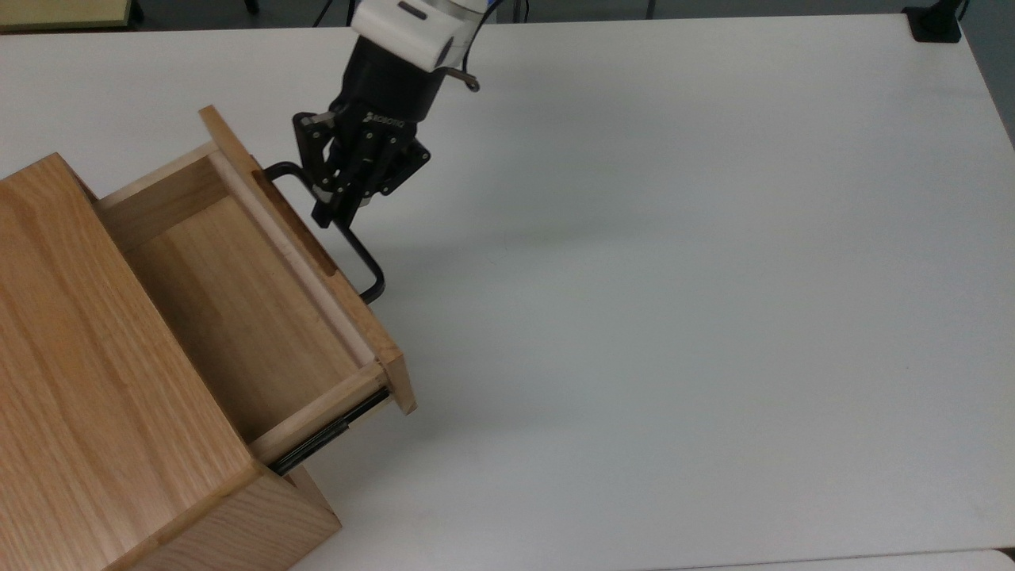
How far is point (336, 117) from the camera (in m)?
0.569
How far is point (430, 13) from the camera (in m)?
0.509
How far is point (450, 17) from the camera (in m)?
0.518
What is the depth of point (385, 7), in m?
0.486
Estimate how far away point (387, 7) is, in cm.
48.7
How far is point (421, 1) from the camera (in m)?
0.513
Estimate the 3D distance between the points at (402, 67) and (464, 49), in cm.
5.2
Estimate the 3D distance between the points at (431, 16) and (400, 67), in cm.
5.4
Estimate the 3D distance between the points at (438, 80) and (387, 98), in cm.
4.4
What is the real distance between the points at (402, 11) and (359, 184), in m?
0.182
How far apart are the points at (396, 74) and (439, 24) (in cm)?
6.2
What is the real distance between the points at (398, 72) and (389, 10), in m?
0.067
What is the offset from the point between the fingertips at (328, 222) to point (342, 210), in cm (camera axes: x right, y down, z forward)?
1.3, -1.1, -0.1
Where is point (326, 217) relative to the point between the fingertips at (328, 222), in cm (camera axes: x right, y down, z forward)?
0.3, -0.2, -2.0
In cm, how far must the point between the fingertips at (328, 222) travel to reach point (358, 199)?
3.8
